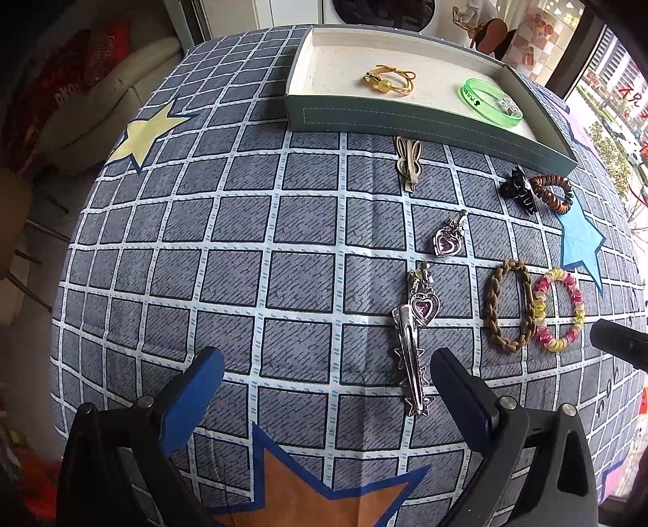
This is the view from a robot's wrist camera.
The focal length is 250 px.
When you look at this picture and think about how far things are from the camera, which would you say is nearer, the tray at (x=425, y=122) or the spot at (x=246, y=363)? -> spot at (x=246, y=363)
Range to the spot at (x=181, y=414) (centimeters)? -> 6.6
The spot at (x=434, y=465) vs the spot at (x=265, y=100), which is nearer the lens? -> spot at (x=434, y=465)
Distance of the spot at (x=159, y=283) from the lens (centimeters)? -> 14.2
Which is at less depth: the spot at (x=430, y=397) or the spot at (x=147, y=134)? -> spot at (x=430, y=397)
Using depth, how far is the tray at (x=425, y=122) from the spot at (x=434, y=465) (centimeters)? -> 23.5
Any idea how far the spot at (x=246, y=363) is from the spot at (x=265, y=100) (centimeters)? -> 22.6
